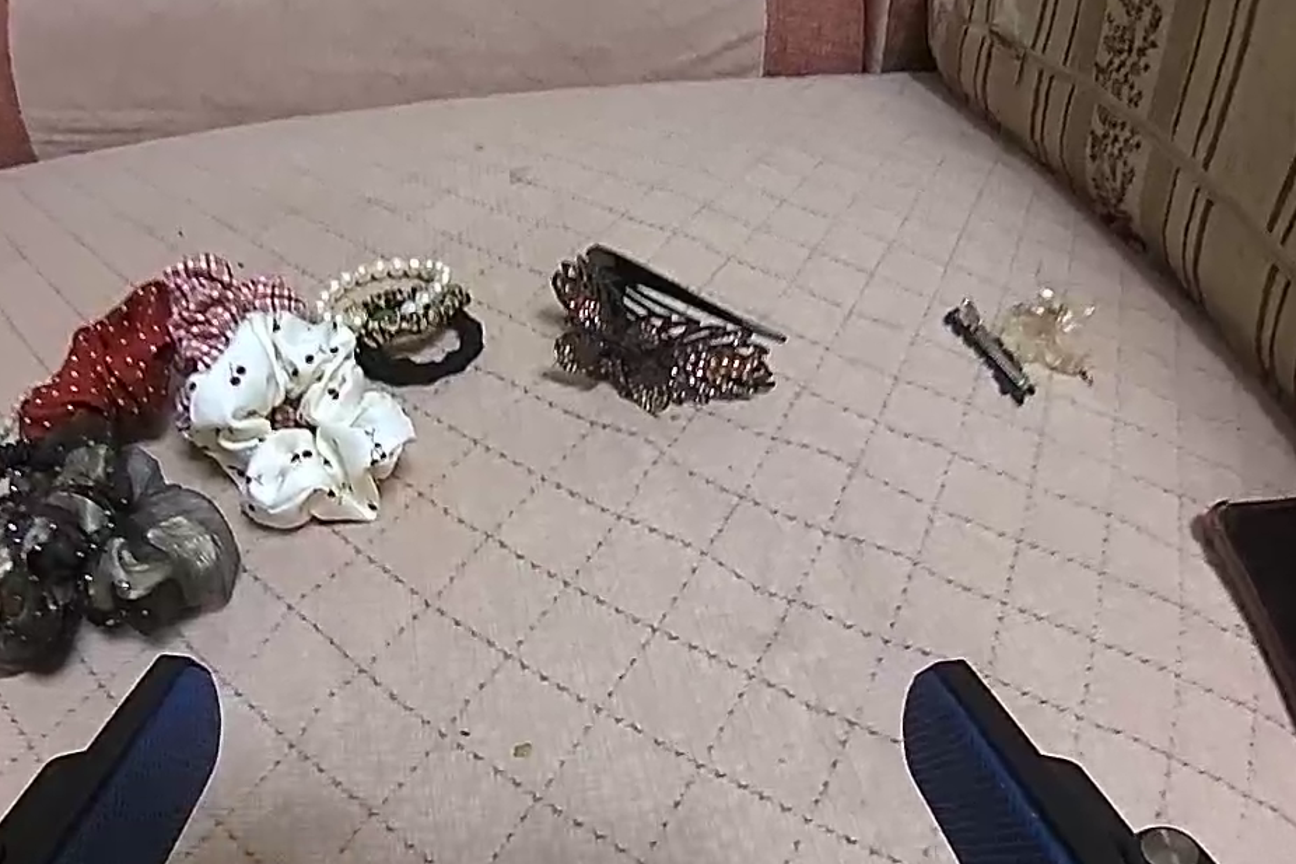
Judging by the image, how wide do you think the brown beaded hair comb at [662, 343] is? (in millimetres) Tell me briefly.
To fit around the brown beaded hair comb at [662, 343], the fingers should spread 50 millimetres.
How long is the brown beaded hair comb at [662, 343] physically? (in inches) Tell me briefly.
Judging from the image, the brown beaded hair comb at [662, 343] is about 3.8 inches long.
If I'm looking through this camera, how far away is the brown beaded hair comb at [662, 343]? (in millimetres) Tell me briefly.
Along the camera's viewing axis, the brown beaded hair comb at [662, 343] is 328 millimetres out.
